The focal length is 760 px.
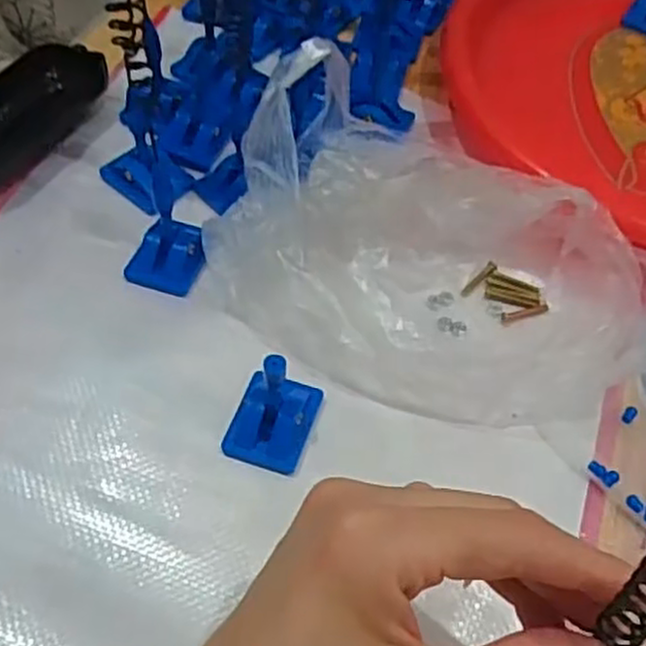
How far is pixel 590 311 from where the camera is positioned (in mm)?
380

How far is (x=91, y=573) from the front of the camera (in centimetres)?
29.8

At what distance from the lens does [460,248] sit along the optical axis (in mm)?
410

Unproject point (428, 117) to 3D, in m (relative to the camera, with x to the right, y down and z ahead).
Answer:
(0.067, -0.129, 0.489)

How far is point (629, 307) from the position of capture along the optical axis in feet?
1.197

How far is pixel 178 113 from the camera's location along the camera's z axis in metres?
0.447

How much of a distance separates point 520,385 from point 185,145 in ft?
0.756

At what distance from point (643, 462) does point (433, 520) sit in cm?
18.5

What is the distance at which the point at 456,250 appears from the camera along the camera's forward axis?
41.0 cm

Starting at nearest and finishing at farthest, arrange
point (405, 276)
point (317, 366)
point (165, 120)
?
point (317, 366)
point (405, 276)
point (165, 120)

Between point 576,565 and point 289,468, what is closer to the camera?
point 576,565

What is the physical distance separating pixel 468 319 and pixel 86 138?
246 mm

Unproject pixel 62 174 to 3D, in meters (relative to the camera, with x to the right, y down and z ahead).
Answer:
(-0.146, -0.083, 0.436)

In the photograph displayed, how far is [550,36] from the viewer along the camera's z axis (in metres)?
0.511

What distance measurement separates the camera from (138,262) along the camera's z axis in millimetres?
390

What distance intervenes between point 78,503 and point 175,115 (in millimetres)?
234

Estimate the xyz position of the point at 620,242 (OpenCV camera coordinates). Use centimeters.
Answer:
(14.3, -3.8, 36.9)

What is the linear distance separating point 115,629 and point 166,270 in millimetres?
175

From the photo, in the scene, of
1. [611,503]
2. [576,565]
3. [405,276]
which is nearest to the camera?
[576,565]

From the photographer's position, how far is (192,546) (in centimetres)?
30.9

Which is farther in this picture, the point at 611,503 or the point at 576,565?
the point at 611,503

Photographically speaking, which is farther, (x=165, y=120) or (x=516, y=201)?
(x=165, y=120)

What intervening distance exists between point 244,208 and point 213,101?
0.126 metres
